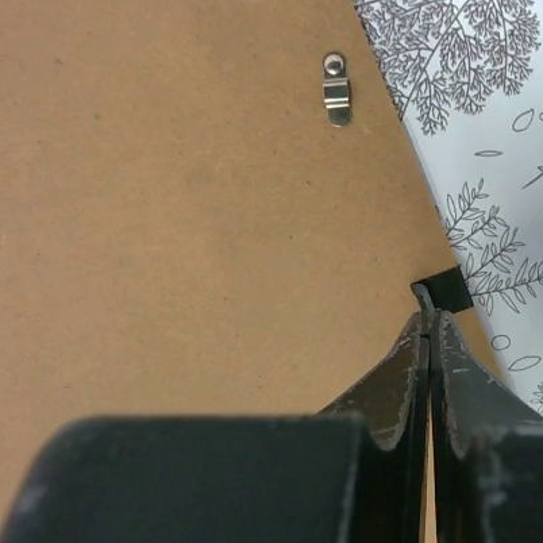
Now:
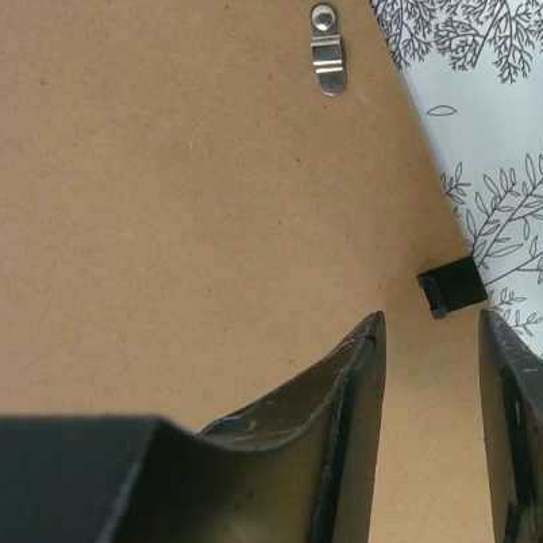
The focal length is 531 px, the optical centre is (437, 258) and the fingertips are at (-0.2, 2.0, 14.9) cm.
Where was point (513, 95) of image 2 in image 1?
[434, 144]
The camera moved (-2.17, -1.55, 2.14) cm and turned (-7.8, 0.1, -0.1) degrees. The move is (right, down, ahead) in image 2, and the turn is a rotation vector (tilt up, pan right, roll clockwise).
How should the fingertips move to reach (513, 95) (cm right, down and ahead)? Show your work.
Match in image 1: (434, 144)
Lens distortion: small
Without the rotation = (434, 144) rotated by (7.8, -0.1, 0.1) degrees = (433, 66)
Shift in x = 433 - 513 = -80 px
Pixels from centre = 433 - 437 = -4 px
Depth = (focal length * move right - pixels from centre * move ahead) / shift = (531 * (-2.17) - (-4) * 2.14) / (-80) = (-1152.27 - (-8.56)) / (-80) = -1143.71 / (-80) = 14.3 cm
Right of the camera = (x - centre x) * depth / focal length = (513 - 437) * 14.3 / 531 = 2.0 cm
Down from the camera = (y - centre y) * depth / focal length = (95 - 258) * 14.3 / 531 = -4.4 cm
From the fingertips = (right, down, depth) - fingertips = (2.0, -4.4, 14.3) - (-0.2, 2.0, 14.9) = (2.2, -6.4, -0.6) cm
Between the fingers? no
